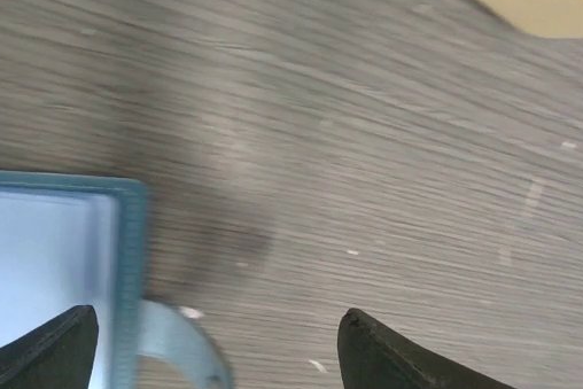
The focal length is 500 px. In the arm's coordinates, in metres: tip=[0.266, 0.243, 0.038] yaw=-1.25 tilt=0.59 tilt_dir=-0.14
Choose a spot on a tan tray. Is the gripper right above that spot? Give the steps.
Tan tray: at (559, 7)
Where the gripper would land: (192, 286)
Error right in the picture ≈ 0.100 m
Error up in the picture ≈ 0.088 m
Picture right, in the arm's axes = (cos(yaw), sin(yaw)) = (cos(-1.25), sin(-1.25)) = (0.315, -0.949)
Picture up, in the arm's axes = (-sin(yaw), cos(yaw)) = (0.949, 0.315)
Move = error right × picture right + error up × picture up = 0.100 × (0.315, -0.949) + 0.088 × (0.949, 0.315) = (0.115, -0.067) m
New position = tip + move = (0.266, 0.243) + (0.115, -0.067) = (0.381, 0.176) m
Length of the move = √(0.115² + (-0.067)²) = 0.133 m
Lined up (within 0.02 m)? 0.133 ≥ 0.02, so no
